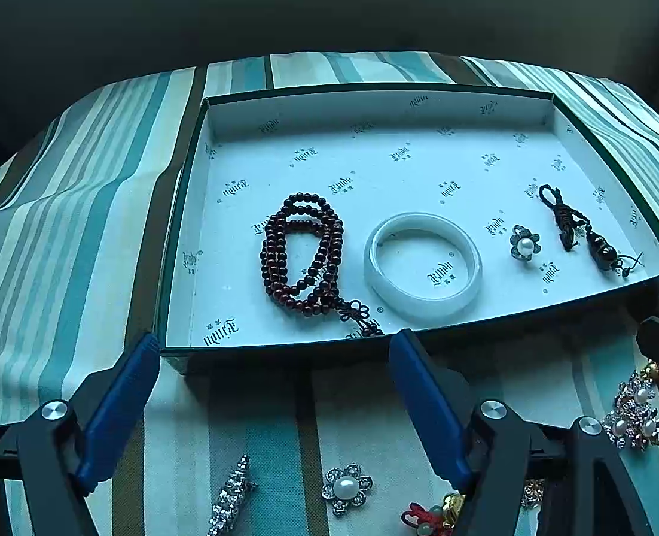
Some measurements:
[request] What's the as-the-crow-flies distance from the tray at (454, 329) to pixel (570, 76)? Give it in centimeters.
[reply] ~59.1 centimetres
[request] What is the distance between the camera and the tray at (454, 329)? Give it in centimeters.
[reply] ~15.1 centimetres
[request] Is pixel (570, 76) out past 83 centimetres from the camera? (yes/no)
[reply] no
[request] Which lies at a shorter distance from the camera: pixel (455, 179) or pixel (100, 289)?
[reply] pixel (100, 289)
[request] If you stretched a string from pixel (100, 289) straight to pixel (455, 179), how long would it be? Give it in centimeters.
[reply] ~25.9 centimetres
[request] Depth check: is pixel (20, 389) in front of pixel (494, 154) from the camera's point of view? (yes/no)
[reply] yes
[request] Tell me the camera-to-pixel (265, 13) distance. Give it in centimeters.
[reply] ~55.9 centimetres
